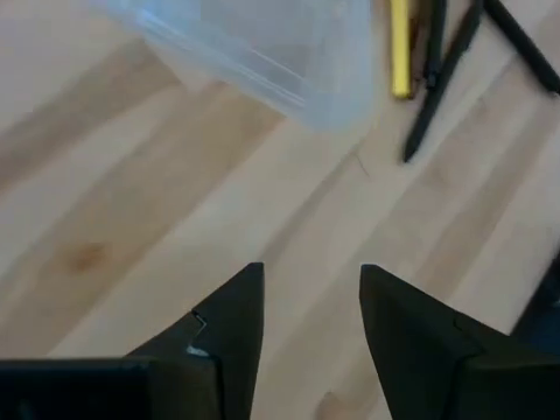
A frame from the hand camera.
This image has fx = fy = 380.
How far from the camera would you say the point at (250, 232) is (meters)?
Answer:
around 0.217 m
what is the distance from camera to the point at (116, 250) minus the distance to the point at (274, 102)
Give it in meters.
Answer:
around -0.034 m
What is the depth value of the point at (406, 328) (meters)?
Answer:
around 0.075 m
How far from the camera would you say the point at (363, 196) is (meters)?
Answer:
around 0.244 m
